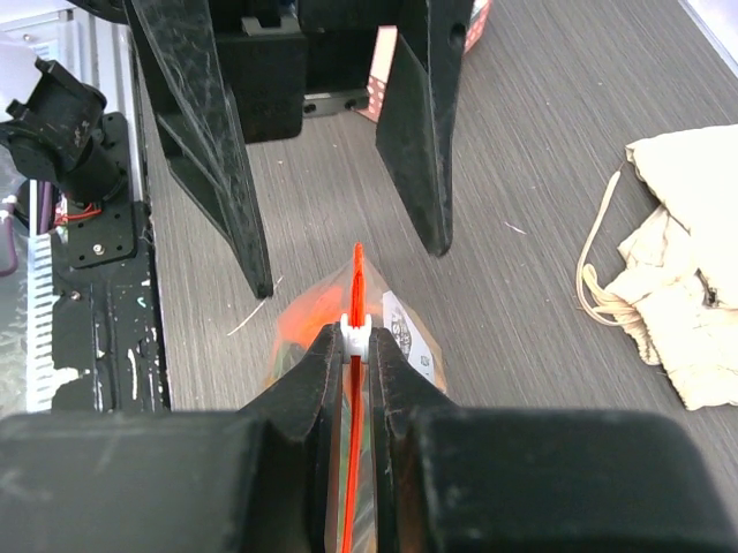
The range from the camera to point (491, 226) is 47.4 centimetres.
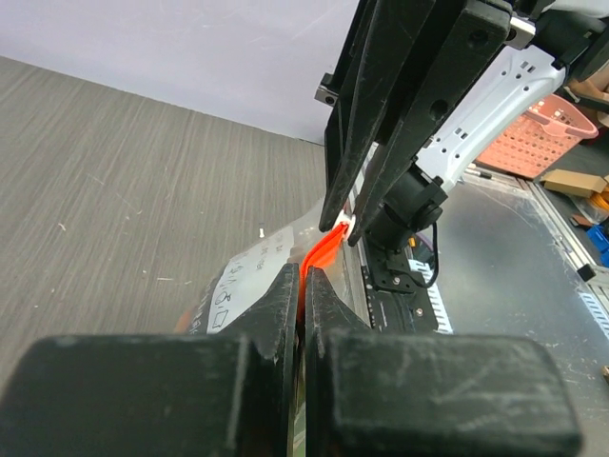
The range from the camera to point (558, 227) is 86.4 centimetres.
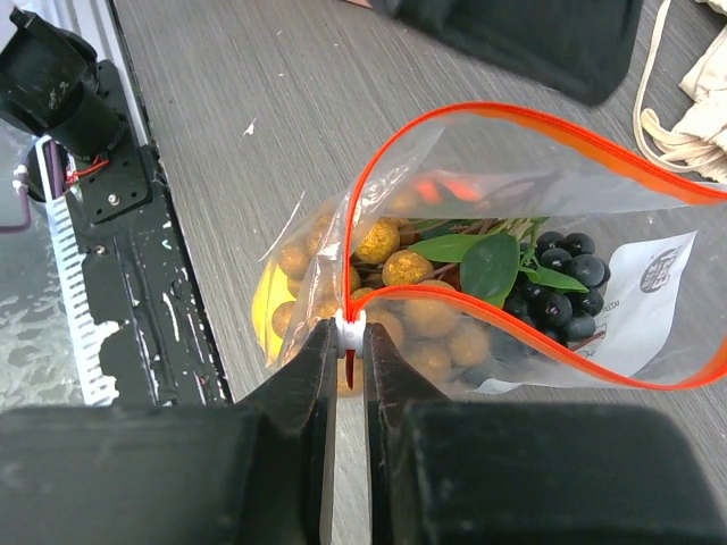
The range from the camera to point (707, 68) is 36.2 centimetres.
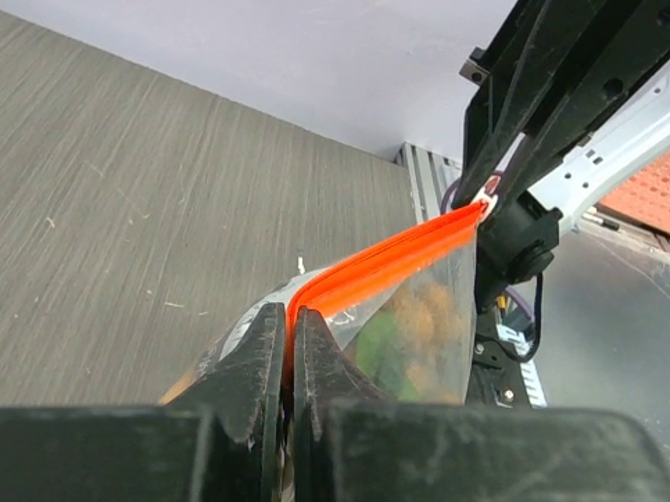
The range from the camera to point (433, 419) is 3.5 centimetres.
